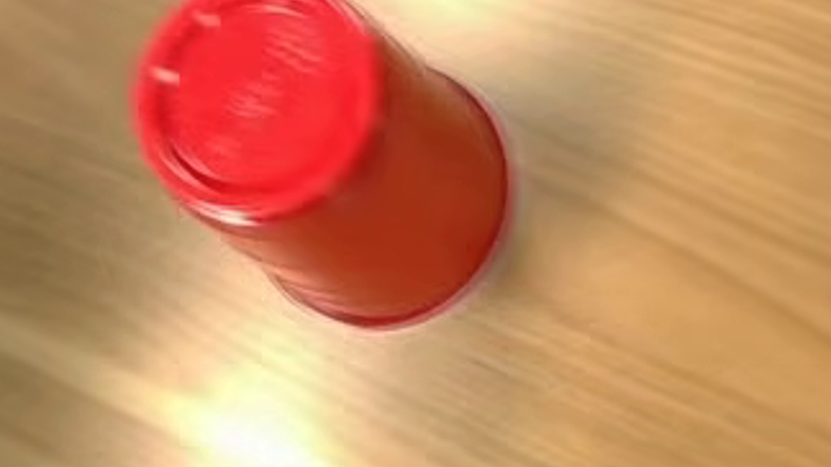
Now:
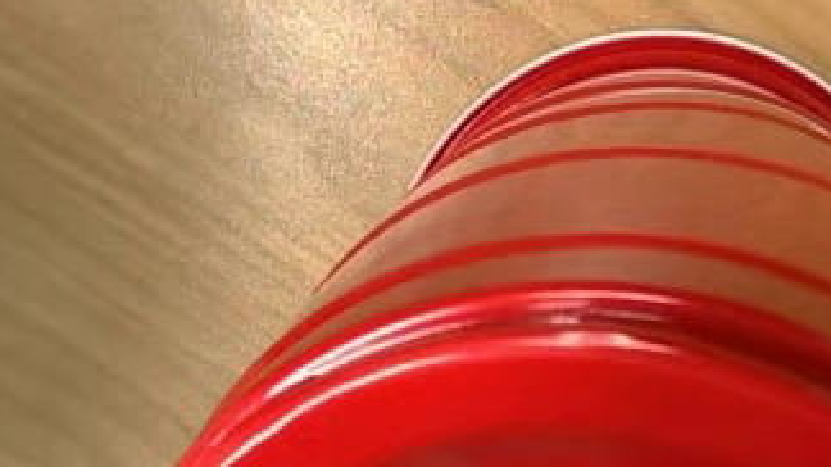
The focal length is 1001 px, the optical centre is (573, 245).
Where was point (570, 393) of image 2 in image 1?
[232, 1]
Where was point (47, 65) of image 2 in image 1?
[84, 121]
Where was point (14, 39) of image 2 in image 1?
[68, 112]
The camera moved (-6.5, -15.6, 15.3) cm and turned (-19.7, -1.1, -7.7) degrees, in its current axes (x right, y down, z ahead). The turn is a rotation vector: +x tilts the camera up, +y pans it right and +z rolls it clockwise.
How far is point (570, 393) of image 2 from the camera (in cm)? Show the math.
Match in image 1: (232, 1)
Lens distortion: small
Without the rotation = (232, 1) rotated by (19.7, 1.1, 7.7) degrees = (264, -464)
Disparity in y = -464 - 393 = -857 px
Pixels from centre = -464 - 245 = -709 px
Depth = (focal length * move down - pixels from centre * move ahead) / disparity = (1001 * (-15.6) - (-709) * 15.3) / (-857) = (-15615.6 - (-10847.7)) / (-857) = -4767.9 / (-857) = 5.6 cm
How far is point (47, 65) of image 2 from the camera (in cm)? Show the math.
Match in image 1: (84, 121)
Lens distortion: small
Without the rotation = (84, 121) rotated by (19.7, 1.1, 7.7) degrees = (97, -331)
Disparity in y = -331 - 65 = -396 px
Pixels from centre = -331 - 245 = -576 px
Depth = (focal length * move down - pixels from centre * move ahead) / disparity = (1001 * (-15.6) - (-576) * 15.3) / (-396) = (-15615.6 - (-8812.8)) / (-396) = -6802.8 / (-396) = 17.2 cm
